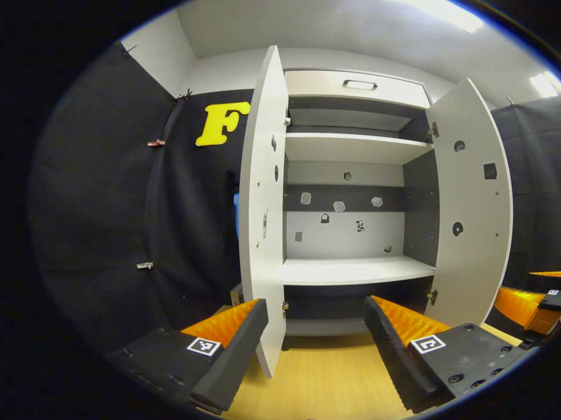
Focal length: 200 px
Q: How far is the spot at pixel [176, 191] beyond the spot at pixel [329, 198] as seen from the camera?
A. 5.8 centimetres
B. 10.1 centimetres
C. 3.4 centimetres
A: C. 3.4 centimetres
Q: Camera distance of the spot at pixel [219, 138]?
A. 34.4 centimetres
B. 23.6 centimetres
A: B. 23.6 centimetres
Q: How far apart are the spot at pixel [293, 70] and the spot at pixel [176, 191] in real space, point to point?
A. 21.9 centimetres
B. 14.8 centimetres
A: A. 21.9 centimetres
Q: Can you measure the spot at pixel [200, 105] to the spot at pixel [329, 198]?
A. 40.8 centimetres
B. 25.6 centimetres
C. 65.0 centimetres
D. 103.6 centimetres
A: B. 25.6 centimetres
